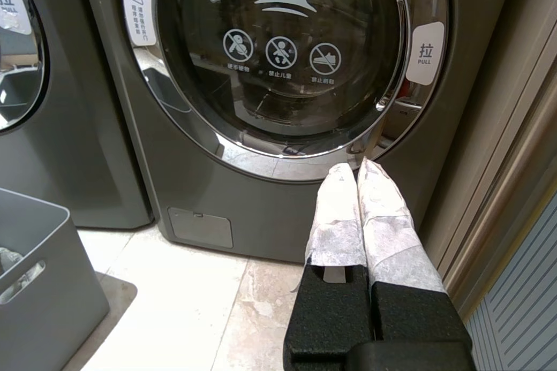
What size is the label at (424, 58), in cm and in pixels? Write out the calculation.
Actual size ~ 9.6 cm
Edge pixels: (420, 83), (431, 23)
Size in the image = sqrt((431 - 420)**2 + (83 - 23)**2) = 61 px
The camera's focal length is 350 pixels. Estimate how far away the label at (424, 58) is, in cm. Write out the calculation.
Depth = focal length * actual size / size in the image = 350 * 9.6 / 61 = 55.1 cm
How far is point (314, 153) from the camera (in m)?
0.69
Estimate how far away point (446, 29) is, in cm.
55.4
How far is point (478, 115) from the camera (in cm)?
67.7
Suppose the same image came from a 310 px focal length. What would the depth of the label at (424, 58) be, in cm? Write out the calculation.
Depth = focal length * actual size / size in the image = 310 * 9.6 / 61 = 48.8 cm
